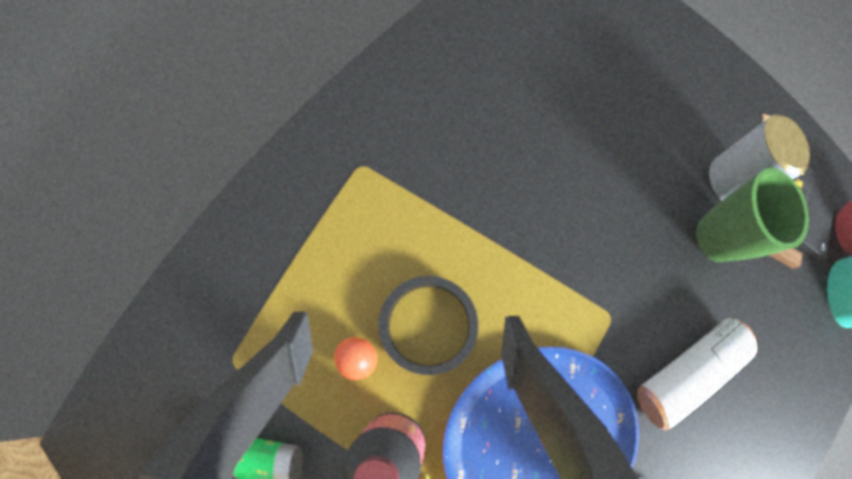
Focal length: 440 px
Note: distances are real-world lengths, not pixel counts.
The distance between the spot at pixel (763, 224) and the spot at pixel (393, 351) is 41.0 cm.
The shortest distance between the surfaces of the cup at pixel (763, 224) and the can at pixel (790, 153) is 0.6 cm.
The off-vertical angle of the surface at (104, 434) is 90°.
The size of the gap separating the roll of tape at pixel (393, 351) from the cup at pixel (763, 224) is 26.1 cm.
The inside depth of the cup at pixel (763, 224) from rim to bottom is 11.3 cm.
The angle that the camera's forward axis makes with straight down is 13°.
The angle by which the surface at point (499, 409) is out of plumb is 90°.
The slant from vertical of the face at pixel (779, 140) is 89°.
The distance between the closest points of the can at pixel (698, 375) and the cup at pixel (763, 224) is 6.1 cm.
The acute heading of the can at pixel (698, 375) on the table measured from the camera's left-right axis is 29°.
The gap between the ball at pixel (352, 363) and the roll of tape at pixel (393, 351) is 0.9 cm.
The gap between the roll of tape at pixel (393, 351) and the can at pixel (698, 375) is 17.2 cm.
